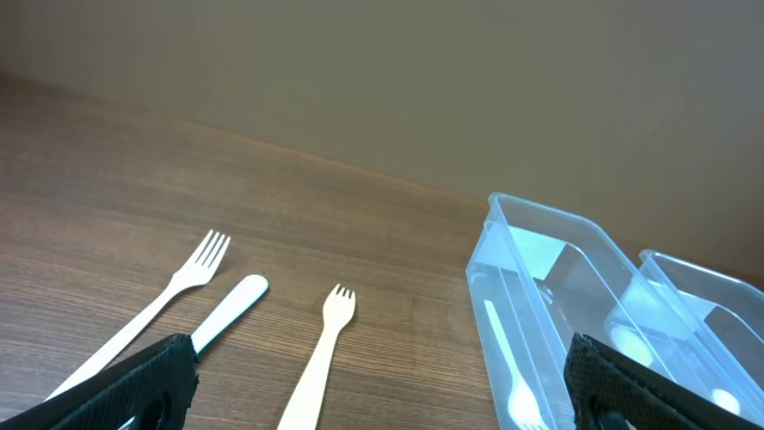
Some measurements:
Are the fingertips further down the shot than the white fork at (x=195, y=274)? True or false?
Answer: True.
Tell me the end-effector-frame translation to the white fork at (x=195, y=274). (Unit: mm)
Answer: 159 mm to the left, 117 mm down and 203 mm forward.
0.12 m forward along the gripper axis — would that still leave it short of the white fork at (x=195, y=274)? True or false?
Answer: True.
